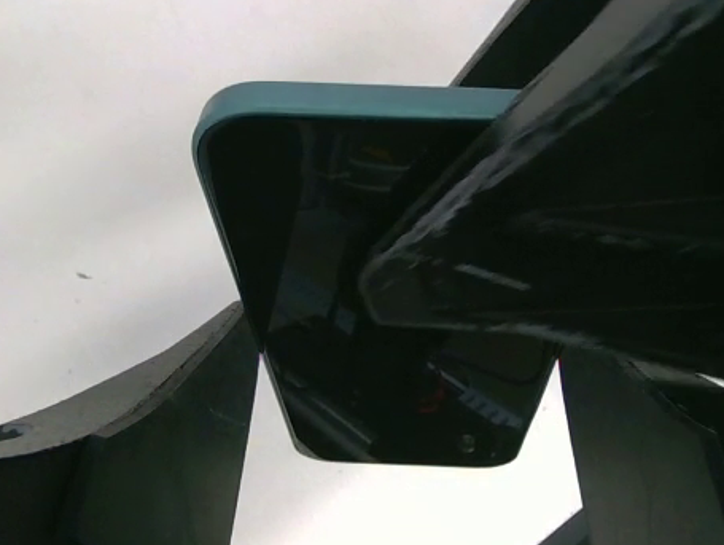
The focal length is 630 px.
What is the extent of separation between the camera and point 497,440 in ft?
0.600

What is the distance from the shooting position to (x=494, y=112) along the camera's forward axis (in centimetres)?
9.2

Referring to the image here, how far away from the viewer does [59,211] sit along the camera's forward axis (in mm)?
353

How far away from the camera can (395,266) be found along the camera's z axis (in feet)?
0.343

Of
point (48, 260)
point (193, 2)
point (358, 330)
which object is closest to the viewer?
point (358, 330)

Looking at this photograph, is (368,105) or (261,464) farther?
(261,464)

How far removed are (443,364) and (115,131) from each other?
28.4cm

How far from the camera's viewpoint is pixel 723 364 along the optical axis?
0.086m

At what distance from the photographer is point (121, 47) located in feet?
1.212

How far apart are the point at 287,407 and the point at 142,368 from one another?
7.2cm

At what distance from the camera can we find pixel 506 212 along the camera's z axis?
0.087m

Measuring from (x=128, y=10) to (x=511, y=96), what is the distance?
0.346 metres

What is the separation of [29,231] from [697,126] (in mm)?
357

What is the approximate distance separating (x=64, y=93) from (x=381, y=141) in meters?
0.325

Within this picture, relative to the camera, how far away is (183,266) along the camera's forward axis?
0.360 metres

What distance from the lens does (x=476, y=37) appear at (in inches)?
16.10

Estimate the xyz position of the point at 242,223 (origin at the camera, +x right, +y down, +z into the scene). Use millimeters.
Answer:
(-21, -9, 115)

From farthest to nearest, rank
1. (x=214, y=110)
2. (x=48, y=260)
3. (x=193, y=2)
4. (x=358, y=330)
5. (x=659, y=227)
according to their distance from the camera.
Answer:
(x=193, y=2) → (x=48, y=260) → (x=358, y=330) → (x=214, y=110) → (x=659, y=227)

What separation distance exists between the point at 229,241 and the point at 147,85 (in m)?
0.287

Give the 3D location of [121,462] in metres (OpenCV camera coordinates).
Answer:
(-0.030, 0.024, 0.082)

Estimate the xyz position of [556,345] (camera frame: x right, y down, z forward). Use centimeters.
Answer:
(4.5, 1.7, 14.1)

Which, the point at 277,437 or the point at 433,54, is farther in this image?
the point at 433,54
